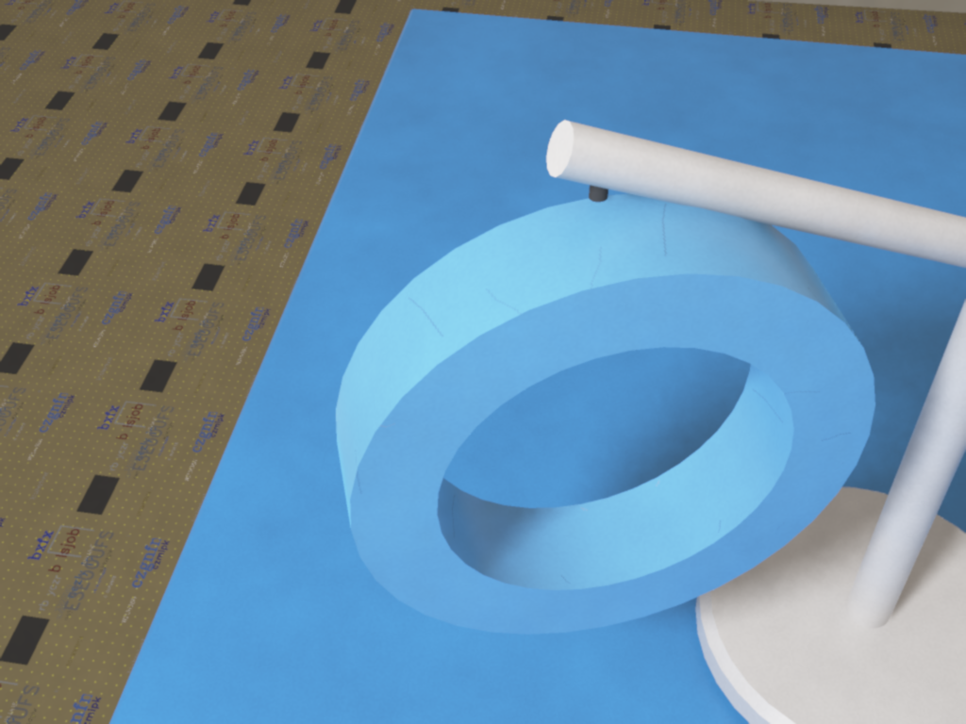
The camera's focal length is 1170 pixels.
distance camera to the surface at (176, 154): 209.4cm
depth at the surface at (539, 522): 27.9cm
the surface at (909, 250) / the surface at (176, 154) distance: 199.3cm
